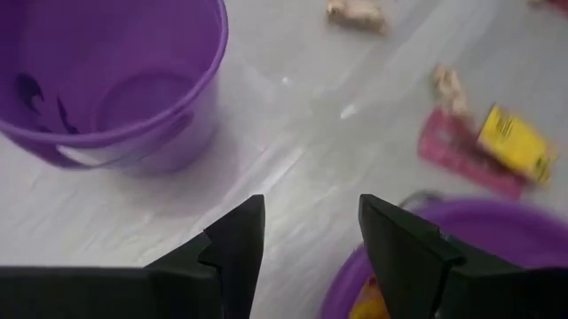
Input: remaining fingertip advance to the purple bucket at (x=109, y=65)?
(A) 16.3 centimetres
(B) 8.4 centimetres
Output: (A)
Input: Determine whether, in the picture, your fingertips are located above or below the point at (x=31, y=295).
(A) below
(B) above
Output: (B)
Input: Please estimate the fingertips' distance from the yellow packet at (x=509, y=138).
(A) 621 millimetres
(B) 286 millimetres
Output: (B)
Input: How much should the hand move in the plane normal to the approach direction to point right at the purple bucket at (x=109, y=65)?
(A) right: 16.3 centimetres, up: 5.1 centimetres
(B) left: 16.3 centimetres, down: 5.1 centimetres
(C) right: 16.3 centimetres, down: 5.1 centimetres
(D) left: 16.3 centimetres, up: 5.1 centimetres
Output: (D)
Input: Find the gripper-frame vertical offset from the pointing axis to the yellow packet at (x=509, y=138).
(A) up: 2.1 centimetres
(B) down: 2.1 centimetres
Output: (B)
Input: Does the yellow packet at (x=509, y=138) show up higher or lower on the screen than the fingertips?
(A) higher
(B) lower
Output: (A)
